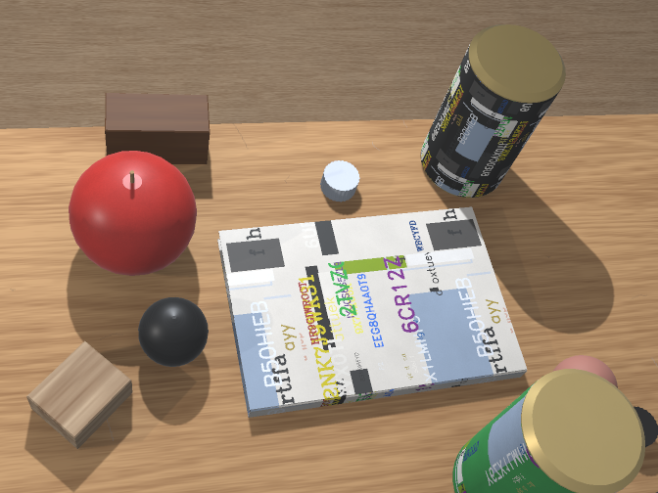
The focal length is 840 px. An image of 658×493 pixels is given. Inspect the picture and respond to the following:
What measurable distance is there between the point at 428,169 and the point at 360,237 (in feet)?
0.279

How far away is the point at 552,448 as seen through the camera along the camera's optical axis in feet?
1.368

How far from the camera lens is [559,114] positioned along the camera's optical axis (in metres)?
1.617

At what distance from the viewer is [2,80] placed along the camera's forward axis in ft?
4.670

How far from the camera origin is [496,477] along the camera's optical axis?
1.506 feet

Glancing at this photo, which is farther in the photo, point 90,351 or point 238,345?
point 238,345

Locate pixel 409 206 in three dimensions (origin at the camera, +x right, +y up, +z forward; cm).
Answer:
(6.0, 2.9, 62.2)

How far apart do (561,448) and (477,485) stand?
3.23 inches

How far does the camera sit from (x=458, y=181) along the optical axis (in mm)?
615

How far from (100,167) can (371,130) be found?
227 millimetres

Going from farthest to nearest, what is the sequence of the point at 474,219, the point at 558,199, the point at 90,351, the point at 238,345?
the point at 558,199 → the point at 474,219 → the point at 238,345 → the point at 90,351

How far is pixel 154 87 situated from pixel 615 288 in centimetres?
104.8

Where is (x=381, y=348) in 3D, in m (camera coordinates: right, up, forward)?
(0.034, -0.067, 0.547)

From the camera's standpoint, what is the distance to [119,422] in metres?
0.506

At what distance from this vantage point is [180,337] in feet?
1.632

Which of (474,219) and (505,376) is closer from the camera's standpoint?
(505,376)

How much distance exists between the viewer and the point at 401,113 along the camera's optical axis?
1547mm
